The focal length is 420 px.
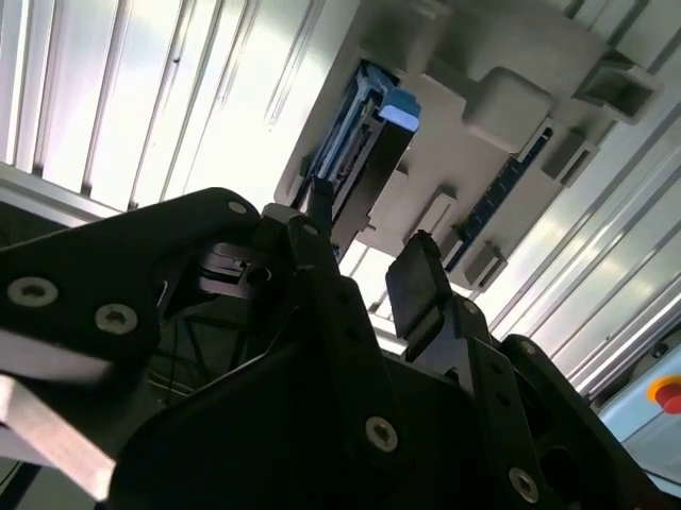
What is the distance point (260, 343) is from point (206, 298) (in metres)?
0.02

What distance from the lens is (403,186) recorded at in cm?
34.2

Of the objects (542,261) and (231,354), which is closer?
(542,261)

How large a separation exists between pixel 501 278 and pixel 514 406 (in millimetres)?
339

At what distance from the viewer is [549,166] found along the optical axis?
1.080 feet

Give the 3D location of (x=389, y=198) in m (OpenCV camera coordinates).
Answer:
(0.042, -0.044, 0.342)

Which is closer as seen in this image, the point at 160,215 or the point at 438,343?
the point at 160,215

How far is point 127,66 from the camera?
1.018ft

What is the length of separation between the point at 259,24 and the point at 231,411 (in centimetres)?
29.9

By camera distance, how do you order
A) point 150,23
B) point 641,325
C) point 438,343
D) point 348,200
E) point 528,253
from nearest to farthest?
1. point 438,343
2. point 348,200
3. point 150,23
4. point 528,253
5. point 641,325

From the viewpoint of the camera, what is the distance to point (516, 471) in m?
0.07

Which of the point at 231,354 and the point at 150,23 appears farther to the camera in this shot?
the point at 231,354

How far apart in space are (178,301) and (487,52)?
0.29 m

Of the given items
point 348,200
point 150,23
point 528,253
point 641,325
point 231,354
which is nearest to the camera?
point 348,200

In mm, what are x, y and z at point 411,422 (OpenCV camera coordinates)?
(13, 31, 77)

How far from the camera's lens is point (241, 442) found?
0.06 meters

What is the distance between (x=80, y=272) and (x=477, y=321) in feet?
0.31

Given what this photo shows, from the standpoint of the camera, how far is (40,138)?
0.34 m

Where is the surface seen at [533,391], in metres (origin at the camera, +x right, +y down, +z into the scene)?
(0.049, 0.035, 0.104)

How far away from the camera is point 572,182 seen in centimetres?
31.9

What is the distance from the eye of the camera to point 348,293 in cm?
9.1

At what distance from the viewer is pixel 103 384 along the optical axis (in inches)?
2.41

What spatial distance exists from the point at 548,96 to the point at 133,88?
0.29m
